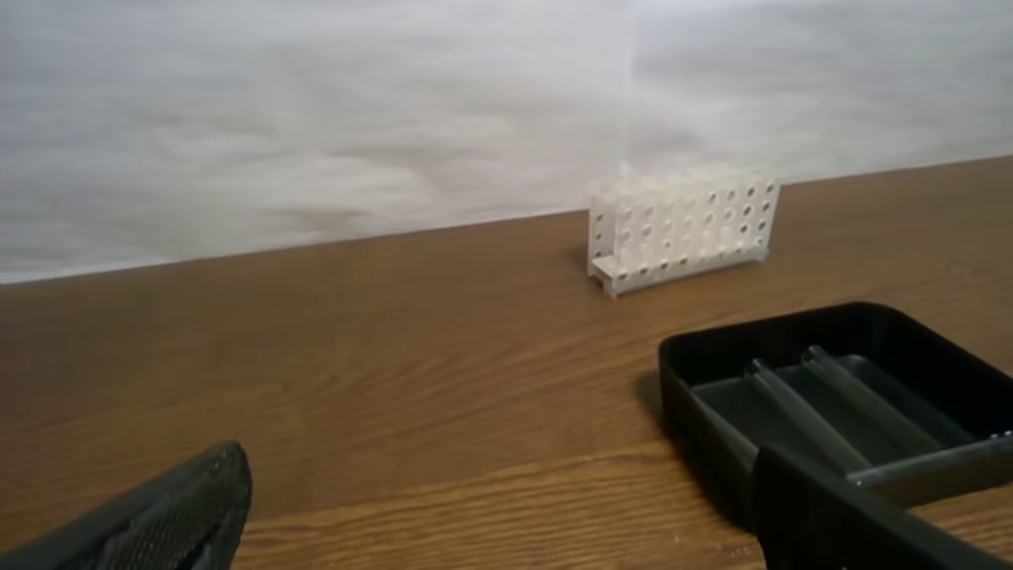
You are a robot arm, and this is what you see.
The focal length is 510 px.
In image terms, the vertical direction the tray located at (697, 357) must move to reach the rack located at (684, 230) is up.
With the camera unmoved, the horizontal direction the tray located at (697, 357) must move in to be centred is left.
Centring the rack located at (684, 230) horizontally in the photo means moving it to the left.
